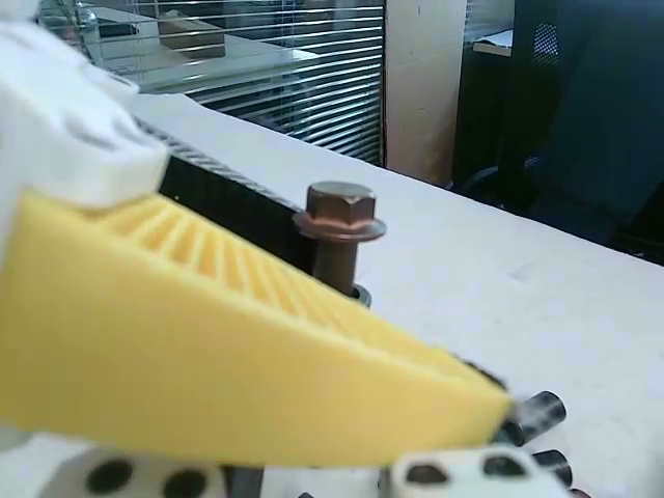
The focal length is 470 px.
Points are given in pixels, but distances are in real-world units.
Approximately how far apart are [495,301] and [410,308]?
67mm

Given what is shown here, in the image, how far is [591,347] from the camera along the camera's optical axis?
31.6cm

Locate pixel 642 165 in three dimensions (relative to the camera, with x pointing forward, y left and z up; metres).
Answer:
(0.554, -0.356, 0.099)

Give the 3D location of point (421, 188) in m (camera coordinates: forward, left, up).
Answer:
(0.514, -0.089, 0.067)

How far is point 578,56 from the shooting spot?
55.4 centimetres

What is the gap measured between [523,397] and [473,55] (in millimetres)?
1992

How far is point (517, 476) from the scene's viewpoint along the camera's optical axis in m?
0.075

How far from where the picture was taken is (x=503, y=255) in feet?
1.330

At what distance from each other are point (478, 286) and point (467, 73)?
189.9 cm

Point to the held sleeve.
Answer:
(360, 298)

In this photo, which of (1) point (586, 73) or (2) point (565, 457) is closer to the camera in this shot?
(2) point (565, 457)

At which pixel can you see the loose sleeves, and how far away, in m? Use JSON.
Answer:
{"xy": [534, 409], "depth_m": 0.252}

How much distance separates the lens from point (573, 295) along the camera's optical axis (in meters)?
0.365

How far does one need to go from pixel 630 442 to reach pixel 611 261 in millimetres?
198

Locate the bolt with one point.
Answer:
[340,215]

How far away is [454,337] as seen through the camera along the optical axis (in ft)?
1.030

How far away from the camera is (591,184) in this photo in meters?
0.591

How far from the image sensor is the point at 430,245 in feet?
1.349

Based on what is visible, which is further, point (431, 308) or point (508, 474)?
point (431, 308)

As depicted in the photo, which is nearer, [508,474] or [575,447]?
[508,474]
